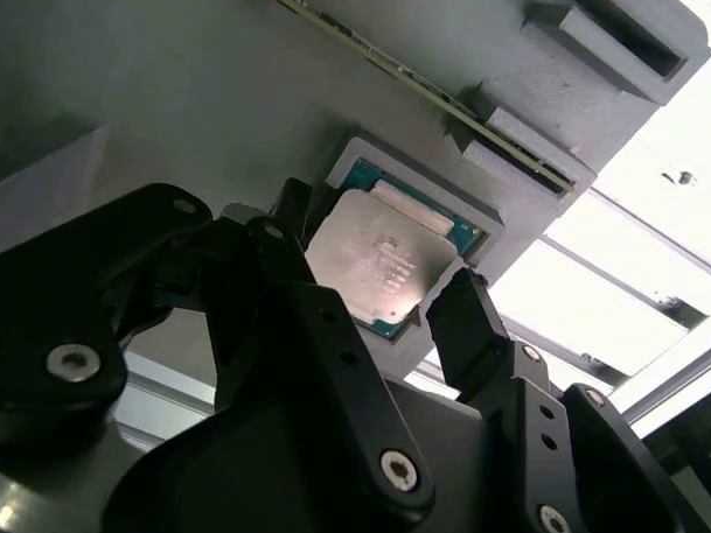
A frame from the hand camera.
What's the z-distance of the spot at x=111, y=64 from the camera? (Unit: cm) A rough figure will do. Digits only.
14

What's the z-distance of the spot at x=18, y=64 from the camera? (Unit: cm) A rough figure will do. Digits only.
14

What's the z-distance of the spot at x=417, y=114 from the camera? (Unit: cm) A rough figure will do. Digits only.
14

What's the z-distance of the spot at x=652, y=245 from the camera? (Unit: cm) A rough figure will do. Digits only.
17

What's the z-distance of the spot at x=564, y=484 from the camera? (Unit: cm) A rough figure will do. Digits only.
7

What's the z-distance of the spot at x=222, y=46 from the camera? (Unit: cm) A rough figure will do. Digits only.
13

